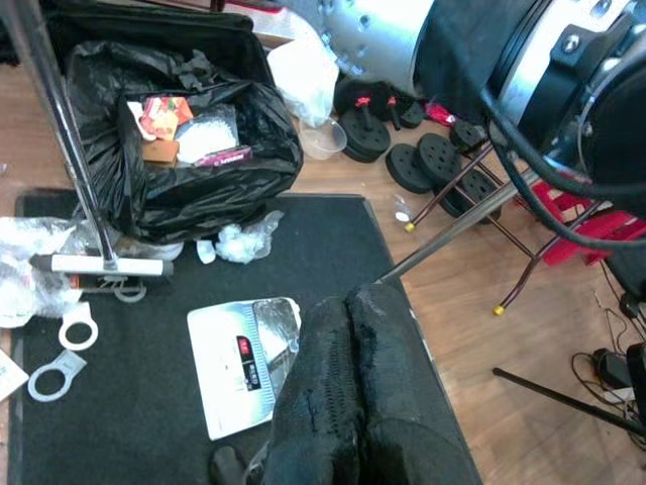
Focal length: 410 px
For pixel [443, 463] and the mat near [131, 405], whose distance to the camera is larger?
The mat near [131, 405]
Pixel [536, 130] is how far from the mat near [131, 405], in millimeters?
815 mm
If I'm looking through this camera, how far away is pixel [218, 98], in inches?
38.0 in
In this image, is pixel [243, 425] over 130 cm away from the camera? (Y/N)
N
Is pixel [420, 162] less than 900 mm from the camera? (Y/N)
N
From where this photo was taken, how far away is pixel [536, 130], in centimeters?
18.6 cm
